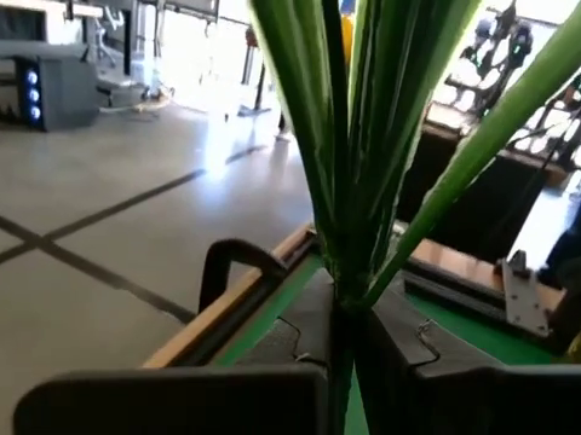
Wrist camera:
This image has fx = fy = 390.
| greater camera distance (the surface at 96,297, the surface at 239,154) | surface at 239,154 |
| depth to the surface at 184,279 (centimeters) | 175 |
| est. distance the surface at 239,154 to the surface at 184,279 (centimeters) | 174 |
